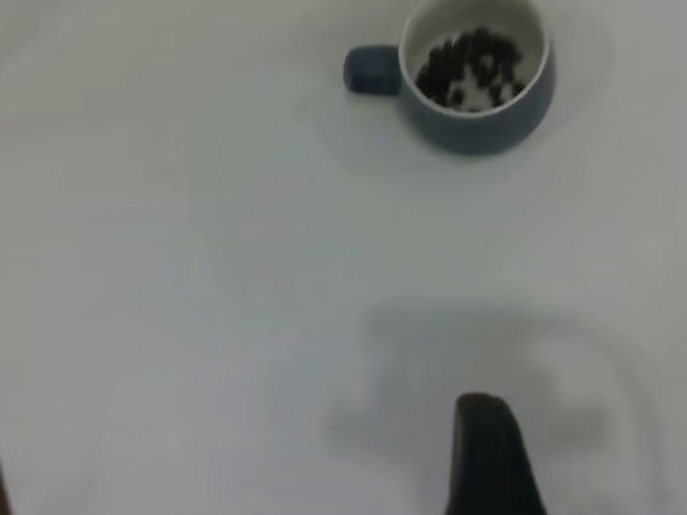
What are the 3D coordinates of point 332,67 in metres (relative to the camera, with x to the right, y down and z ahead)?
(-0.007, -0.127, 0.537)

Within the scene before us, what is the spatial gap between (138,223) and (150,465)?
16.5 cm

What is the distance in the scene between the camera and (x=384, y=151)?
52.5 cm

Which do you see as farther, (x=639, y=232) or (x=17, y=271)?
(x=17, y=271)

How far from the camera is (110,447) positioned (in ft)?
1.790

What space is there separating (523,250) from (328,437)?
6.78 inches

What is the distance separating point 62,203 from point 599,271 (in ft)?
1.194

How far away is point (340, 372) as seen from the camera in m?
0.519

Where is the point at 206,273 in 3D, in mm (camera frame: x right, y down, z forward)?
(-92, 11, 542)

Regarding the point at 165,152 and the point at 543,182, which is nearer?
the point at 543,182

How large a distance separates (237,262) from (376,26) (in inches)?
7.15

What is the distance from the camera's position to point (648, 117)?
49.5 cm

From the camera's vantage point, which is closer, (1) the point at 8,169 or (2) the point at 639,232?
(2) the point at 639,232

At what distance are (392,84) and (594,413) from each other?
0.769 ft

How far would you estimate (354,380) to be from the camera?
0.516 metres

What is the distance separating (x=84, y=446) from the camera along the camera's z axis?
0.549 m

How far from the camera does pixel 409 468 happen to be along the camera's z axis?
1.655 feet

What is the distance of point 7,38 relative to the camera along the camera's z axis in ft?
1.919

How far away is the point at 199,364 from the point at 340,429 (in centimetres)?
10.4

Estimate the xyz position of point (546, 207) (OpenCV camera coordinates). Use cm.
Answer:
(12.6, -3.1, 50.2)

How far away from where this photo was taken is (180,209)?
21.62 inches
